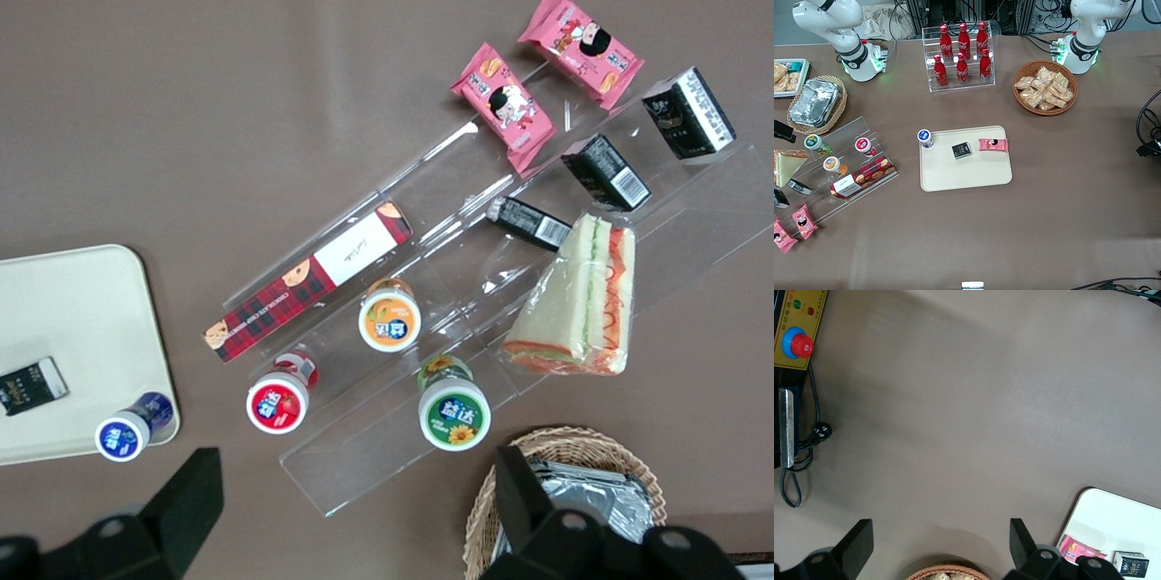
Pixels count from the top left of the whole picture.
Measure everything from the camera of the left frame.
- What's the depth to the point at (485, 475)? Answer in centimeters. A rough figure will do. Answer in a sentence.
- Along the camera's viewing axis, the point at (485, 475) is 62 centimeters out.
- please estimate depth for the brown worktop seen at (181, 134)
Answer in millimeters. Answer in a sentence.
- The camera sees the brown worktop seen at (181, 134) at a depth of 547 millimeters.
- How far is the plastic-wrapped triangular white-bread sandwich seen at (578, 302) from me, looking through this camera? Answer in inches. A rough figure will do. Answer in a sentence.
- The z-distance from the camera to the plastic-wrapped triangular white-bread sandwich seen at (578, 302) is 13 inches.
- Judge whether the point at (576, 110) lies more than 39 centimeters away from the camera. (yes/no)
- yes
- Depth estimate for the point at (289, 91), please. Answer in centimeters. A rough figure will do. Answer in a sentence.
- The point at (289, 91) lies at roughly 54 centimeters from the camera.
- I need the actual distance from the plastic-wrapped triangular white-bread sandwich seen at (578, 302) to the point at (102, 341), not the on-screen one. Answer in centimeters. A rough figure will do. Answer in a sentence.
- distance from the plastic-wrapped triangular white-bread sandwich seen at (578, 302) to the point at (102, 341) is roughly 57 centimeters
